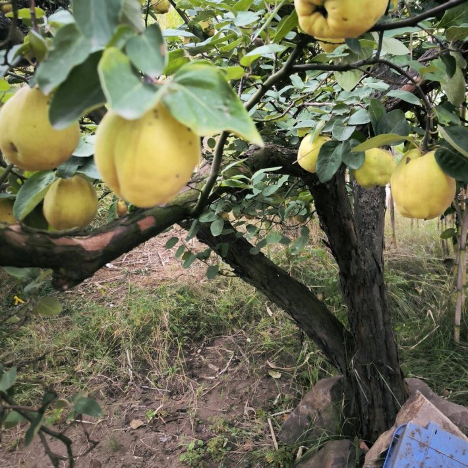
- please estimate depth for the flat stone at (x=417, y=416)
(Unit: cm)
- 165.2 centimeters
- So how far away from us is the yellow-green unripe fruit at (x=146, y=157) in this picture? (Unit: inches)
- 22.1 inches
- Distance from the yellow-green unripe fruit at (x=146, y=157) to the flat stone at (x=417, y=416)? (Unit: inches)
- 52.6 inches
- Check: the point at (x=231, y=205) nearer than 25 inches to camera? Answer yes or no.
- no
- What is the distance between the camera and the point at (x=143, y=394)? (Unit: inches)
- 95.6 inches
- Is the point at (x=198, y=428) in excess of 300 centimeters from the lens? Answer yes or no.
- no
